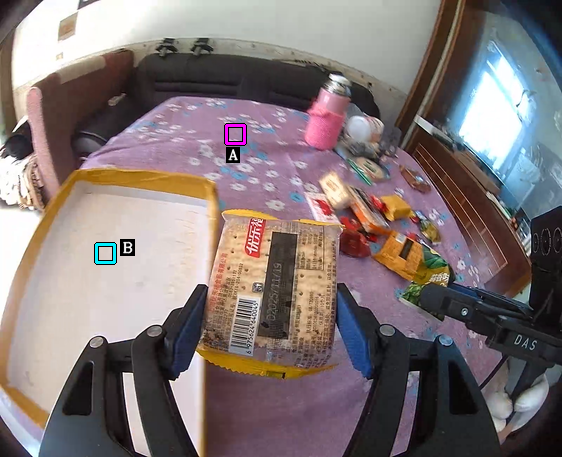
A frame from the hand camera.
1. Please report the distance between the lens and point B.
19.8 cm.
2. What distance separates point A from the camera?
45.5 cm.
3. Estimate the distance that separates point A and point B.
37.3 cm.
